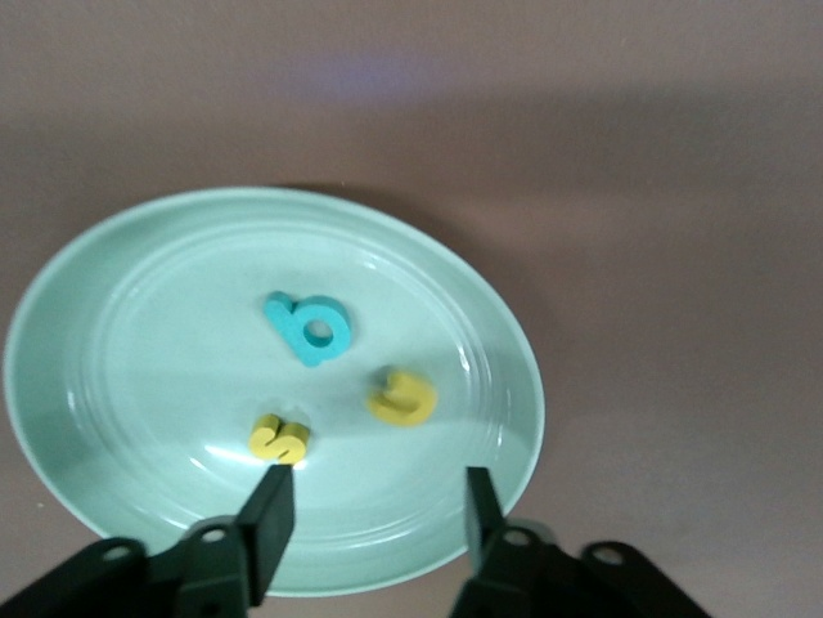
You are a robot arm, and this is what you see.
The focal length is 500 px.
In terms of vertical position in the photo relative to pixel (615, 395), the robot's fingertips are further down.
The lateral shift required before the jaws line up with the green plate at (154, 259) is 78 mm to the left.
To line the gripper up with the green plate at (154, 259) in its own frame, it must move 76 mm up.
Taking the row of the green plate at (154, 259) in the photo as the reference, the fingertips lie below it.
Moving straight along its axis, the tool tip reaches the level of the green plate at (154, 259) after 15 mm.
